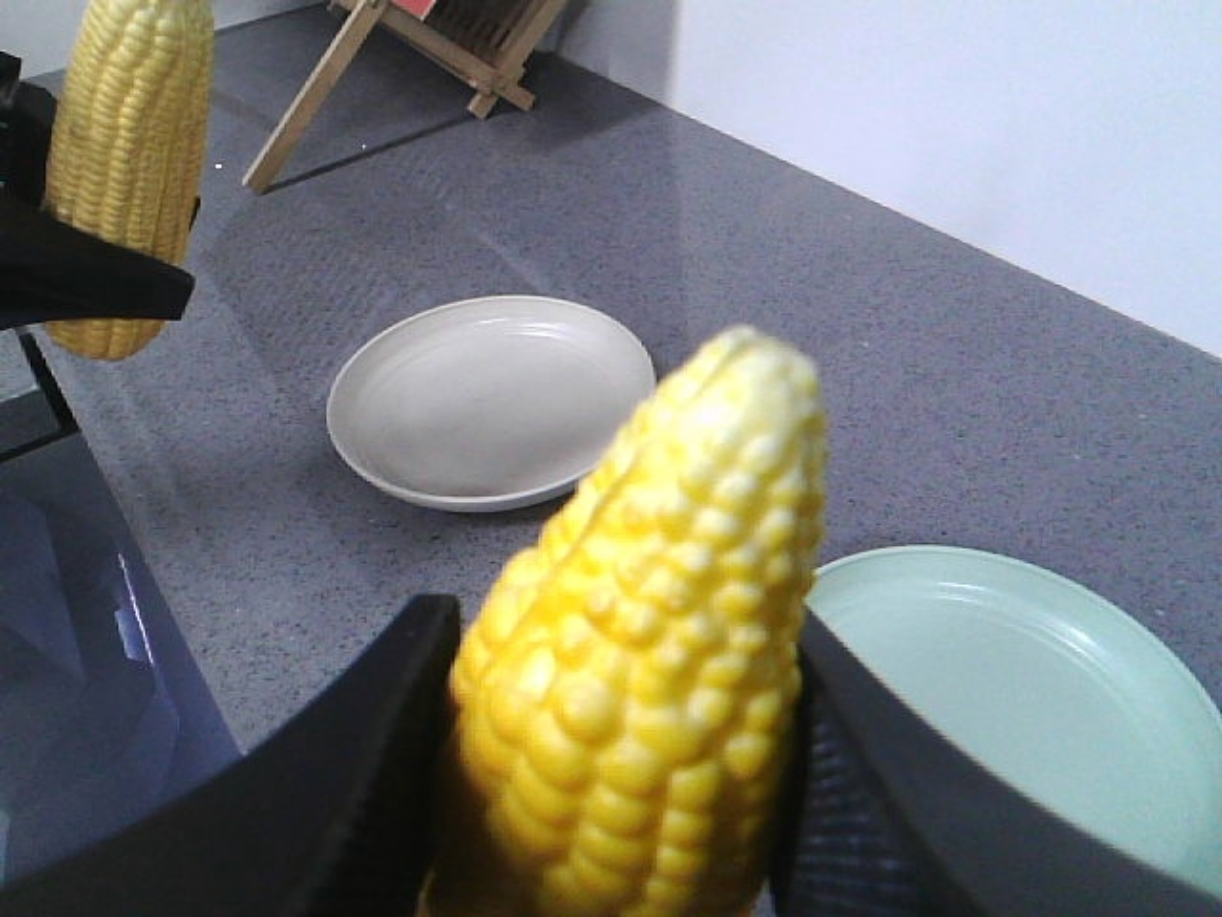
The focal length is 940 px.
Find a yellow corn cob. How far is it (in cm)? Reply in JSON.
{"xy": [625, 679], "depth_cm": 8.2}
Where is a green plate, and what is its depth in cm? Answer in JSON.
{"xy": [1033, 673], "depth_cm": 43.1}
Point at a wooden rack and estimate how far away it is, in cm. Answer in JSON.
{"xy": [485, 65], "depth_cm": 94.0}
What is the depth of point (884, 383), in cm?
61.6
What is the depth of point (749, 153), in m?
0.881
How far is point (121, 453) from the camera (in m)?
0.615
